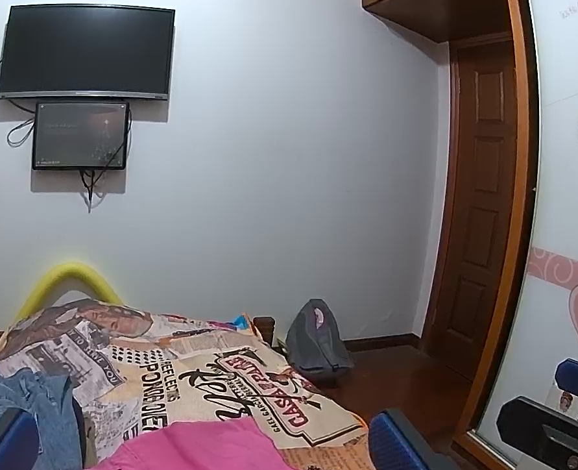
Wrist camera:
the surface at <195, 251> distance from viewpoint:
1779 mm
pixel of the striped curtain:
No striped curtain in view
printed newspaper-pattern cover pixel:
<235, 387>
